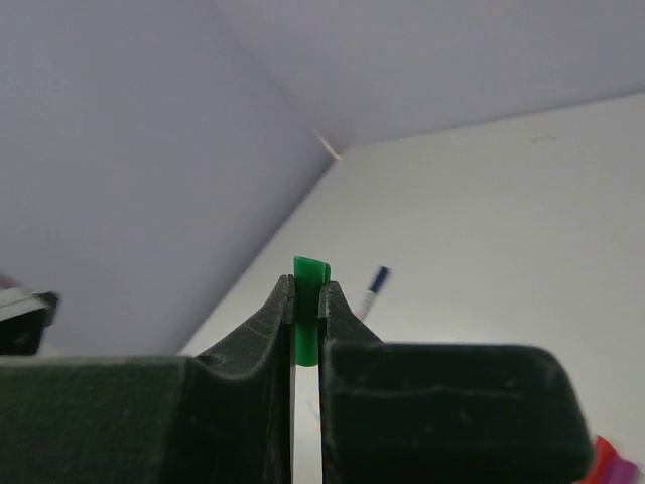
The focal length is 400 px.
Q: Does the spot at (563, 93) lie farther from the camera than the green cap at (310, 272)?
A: Yes
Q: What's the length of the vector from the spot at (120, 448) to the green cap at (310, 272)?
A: ~11.6 centimeters
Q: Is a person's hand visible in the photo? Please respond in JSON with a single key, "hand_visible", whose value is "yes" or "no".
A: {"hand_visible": "no"}
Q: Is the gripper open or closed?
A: The gripper is closed around a green object.
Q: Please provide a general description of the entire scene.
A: A dark two-fingered gripper holds a green object above a pale, flat surface bordered by plain greyish walls. A slender, marker-like item with a dark blue end lies on the surface beyond the gripper. Red and purple objects are partly visible at the lower right, and a blurred black and white object appears at the left edge.
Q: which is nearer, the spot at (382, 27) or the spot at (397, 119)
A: The spot at (382, 27) is the nearer one.
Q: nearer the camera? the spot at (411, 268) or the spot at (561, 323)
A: I'd say the spot at (561, 323).
